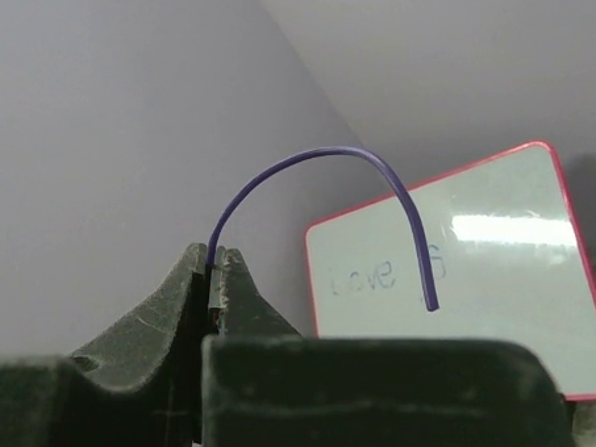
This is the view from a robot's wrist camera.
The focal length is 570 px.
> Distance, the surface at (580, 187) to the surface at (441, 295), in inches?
9.3 in
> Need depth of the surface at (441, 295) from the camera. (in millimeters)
794 mm
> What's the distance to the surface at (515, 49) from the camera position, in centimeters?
69.8 cm
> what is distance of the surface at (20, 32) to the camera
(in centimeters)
72.3 cm
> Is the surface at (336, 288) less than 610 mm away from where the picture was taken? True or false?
false
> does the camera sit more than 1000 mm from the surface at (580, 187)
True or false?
false
